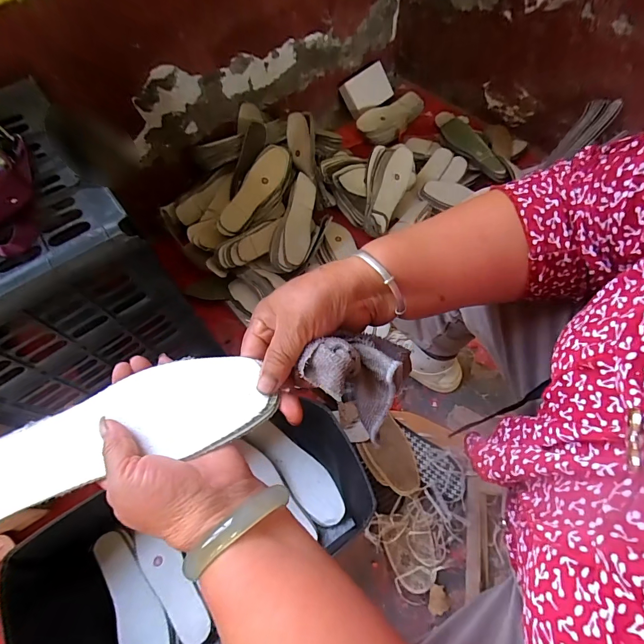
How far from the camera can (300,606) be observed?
202 mm

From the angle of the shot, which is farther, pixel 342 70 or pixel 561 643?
pixel 342 70

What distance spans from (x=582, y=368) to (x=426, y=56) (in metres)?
1.316

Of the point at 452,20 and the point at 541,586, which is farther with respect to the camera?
the point at 452,20

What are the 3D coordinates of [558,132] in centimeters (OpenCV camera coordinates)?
(63.6, -51.1, 101.5)

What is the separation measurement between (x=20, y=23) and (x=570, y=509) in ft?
2.942

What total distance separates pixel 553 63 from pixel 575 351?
40.63 inches

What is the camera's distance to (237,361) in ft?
0.936

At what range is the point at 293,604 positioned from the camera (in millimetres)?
201

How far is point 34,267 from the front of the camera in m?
0.367

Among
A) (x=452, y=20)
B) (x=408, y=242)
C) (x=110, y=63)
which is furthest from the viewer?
(x=452, y=20)

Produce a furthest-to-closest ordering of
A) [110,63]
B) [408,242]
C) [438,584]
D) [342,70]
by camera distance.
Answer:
[342,70], [110,63], [438,584], [408,242]

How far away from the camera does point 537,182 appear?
0.986ft

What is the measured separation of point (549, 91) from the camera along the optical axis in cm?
97.8

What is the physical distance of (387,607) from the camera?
637 millimetres

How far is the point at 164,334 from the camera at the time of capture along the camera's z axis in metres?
0.573

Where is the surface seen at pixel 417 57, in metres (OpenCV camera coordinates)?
(0.307, -0.850, 1.215)

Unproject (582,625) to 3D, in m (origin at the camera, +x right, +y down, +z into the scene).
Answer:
(0.121, 0.141, 0.176)

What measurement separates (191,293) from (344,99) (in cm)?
80.9

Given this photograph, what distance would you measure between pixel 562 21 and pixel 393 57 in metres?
0.558

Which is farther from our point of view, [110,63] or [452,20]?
[452,20]

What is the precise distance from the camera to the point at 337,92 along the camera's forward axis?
1.203 m

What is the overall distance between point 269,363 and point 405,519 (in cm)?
53.5
